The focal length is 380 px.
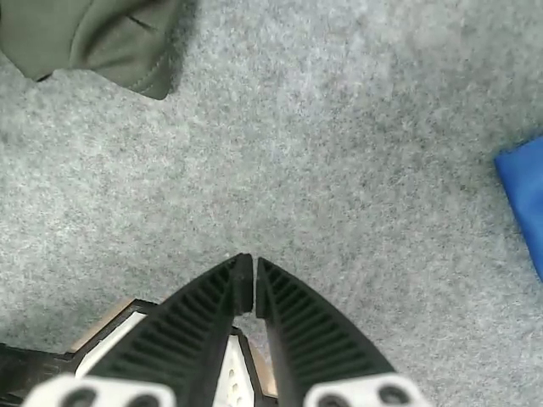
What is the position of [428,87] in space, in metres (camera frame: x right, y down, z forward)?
(0.077, -0.060, 0.198)

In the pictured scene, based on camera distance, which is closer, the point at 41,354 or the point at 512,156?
the point at 512,156

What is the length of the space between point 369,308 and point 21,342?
21.9 centimetres

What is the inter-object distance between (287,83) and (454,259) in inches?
5.62

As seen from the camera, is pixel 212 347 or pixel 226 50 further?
pixel 226 50

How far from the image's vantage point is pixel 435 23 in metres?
0.19

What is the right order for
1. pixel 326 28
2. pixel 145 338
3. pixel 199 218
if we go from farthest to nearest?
1. pixel 199 218
2. pixel 326 28
3. pixel 145 338

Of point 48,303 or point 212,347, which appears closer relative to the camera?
point 212,347

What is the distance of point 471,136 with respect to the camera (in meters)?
0.21

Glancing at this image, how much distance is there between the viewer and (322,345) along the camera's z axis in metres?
0.09

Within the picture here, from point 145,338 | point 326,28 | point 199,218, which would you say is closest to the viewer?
point 145,338

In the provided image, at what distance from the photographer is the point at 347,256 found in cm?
22.7

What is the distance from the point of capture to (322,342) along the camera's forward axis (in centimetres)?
9.2

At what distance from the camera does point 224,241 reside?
0.22 metres

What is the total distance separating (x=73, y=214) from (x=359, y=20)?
183mm

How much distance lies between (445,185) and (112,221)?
0.615 feet

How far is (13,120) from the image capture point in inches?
7.74

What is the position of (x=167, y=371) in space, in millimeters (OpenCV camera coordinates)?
(-24, 35, 81)

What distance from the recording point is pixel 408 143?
8.13 inches

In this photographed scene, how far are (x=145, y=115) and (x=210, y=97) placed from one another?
0.04 meters

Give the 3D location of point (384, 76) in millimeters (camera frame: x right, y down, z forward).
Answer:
(54, -65, 195)

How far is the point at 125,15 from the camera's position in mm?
180

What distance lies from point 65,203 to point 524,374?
31.0cm
